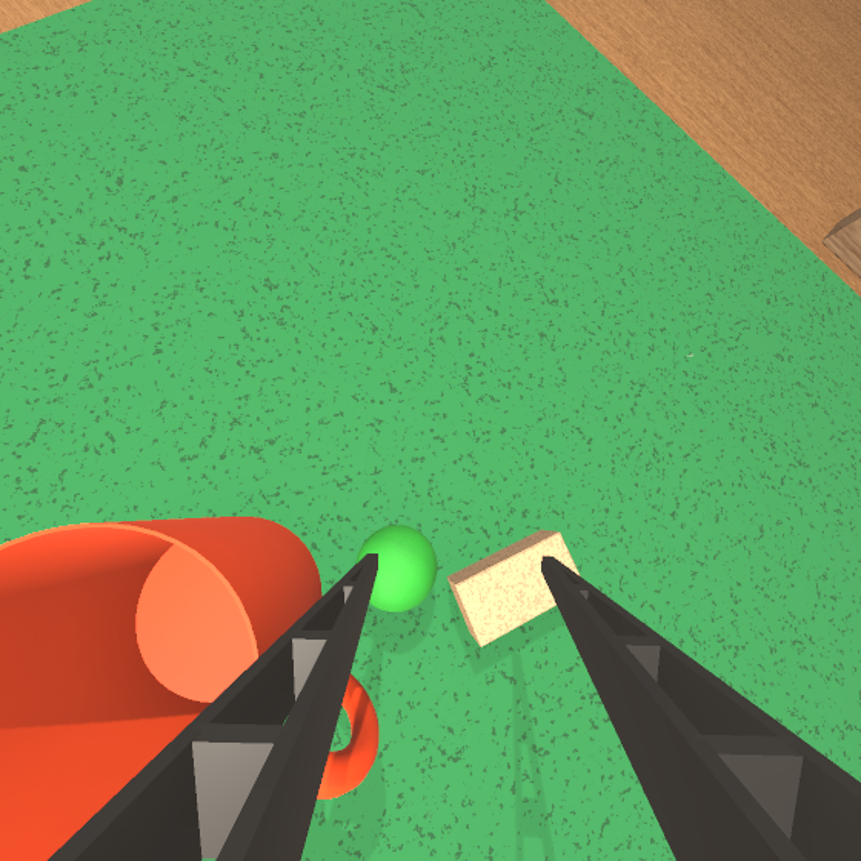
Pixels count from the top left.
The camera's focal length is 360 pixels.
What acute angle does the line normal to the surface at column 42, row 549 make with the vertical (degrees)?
about 90 degrees
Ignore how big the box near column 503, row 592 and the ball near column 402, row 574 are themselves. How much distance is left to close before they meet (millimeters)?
about 10 mm
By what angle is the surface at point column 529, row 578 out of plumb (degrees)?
about 90 degrees
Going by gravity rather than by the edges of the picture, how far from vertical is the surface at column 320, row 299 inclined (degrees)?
about 90 degrees
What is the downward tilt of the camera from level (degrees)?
about 75 degrees
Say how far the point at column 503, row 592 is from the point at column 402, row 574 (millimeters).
about 55 mm
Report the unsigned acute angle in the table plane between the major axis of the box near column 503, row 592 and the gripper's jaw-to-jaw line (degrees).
about 24 degrees
